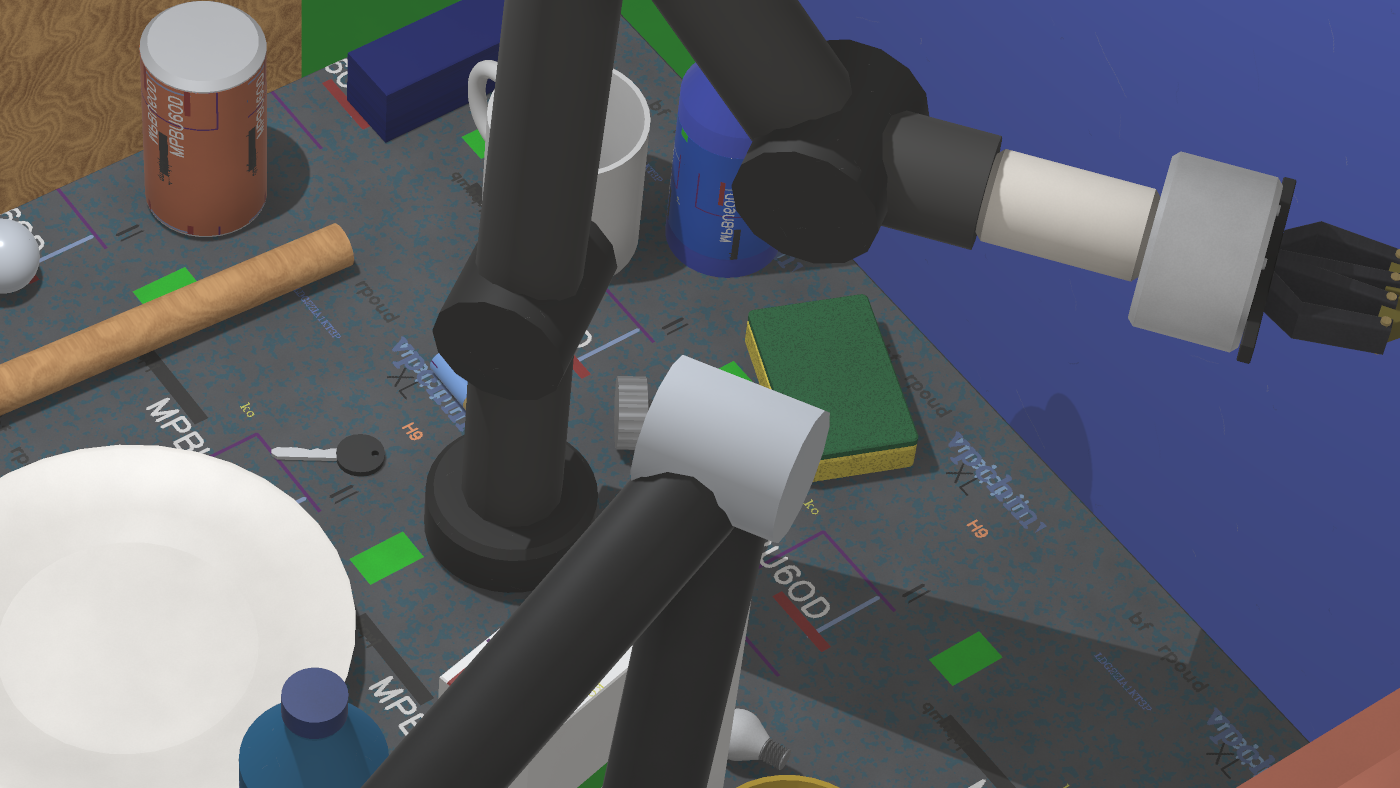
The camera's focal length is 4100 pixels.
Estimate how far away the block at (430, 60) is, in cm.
228.7
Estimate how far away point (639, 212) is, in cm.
221.2
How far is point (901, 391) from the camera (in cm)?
215.5
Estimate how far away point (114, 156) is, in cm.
274.4
